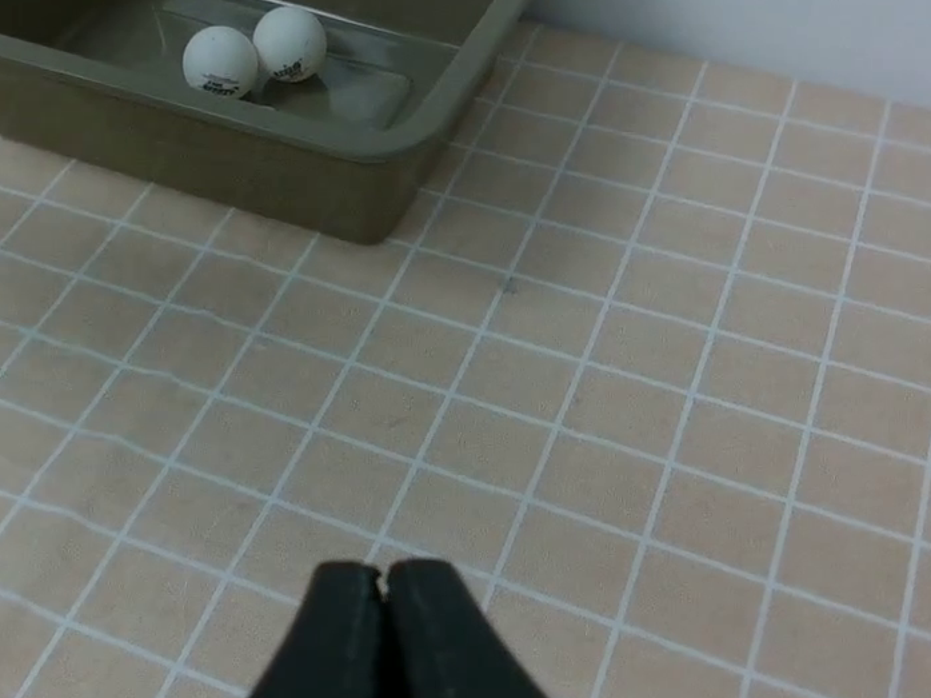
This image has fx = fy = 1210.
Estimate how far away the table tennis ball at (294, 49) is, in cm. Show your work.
Physical size ~ 4.0 cm
Endpoints: (274, 9), (307, 76)
Apparent size = sqrt((307 - 274)**2 + (76 - 9)**2) = 75 px
Depth = focal length * physical size / apparent size = 1210 * 4.0 / 75 = 64.5 cm
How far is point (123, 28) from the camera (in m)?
0.710
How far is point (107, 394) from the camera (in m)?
0.533
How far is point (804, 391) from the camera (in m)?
0.520
